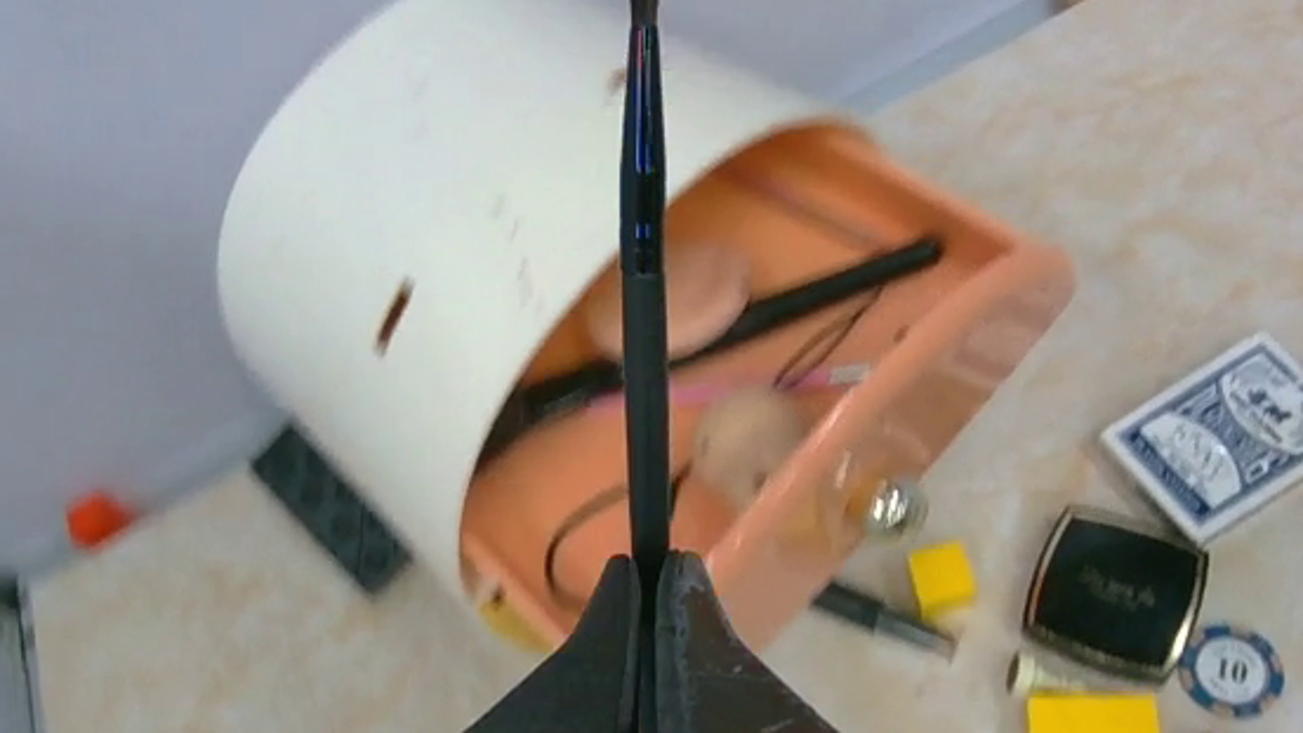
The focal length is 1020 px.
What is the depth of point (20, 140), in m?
0.442
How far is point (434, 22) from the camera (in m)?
0.372
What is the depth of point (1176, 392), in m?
0.468
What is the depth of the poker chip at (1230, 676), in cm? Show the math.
Real size: about 3.8 cm
Edges: (1219, 713), (1246, 630)
Size in pixels = sqrt((1246 - 1219)^2 + (713 - 630)^2) = 87 px
Depth = focal length * real size / size in pixels = 1020 * 3.8 / 87 = 44.6 cm
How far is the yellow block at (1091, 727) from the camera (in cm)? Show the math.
Real size: about 5.1 cm
Edges: (1028, 727), (1160, 727)
Size in pixels = 1160 - 1028 = 132 px
Depth = focal length * real size / size in pixels = 1020 * 5.1 / 132 = 39.4 cm
